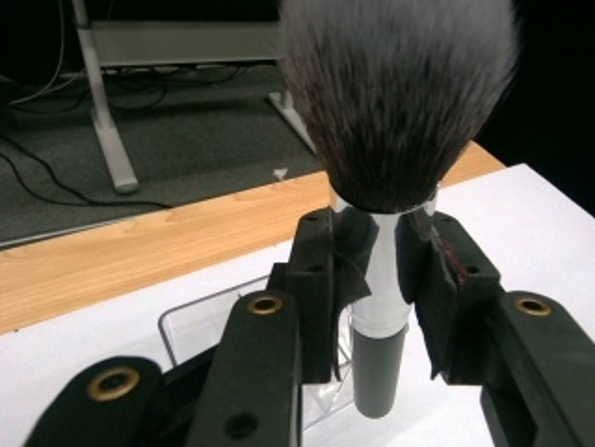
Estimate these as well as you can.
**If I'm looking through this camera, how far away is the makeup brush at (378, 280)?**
Around 3.4 inches.

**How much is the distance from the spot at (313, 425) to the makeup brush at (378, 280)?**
Best guess: 8.8 inches.

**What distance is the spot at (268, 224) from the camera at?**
I'd say 16.8 inches.

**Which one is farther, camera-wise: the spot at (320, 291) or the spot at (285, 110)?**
The spot at (285, 110) is more distant.

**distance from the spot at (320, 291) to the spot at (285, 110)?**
~70.4 inches

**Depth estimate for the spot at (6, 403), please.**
It's about 10.4 inches away.

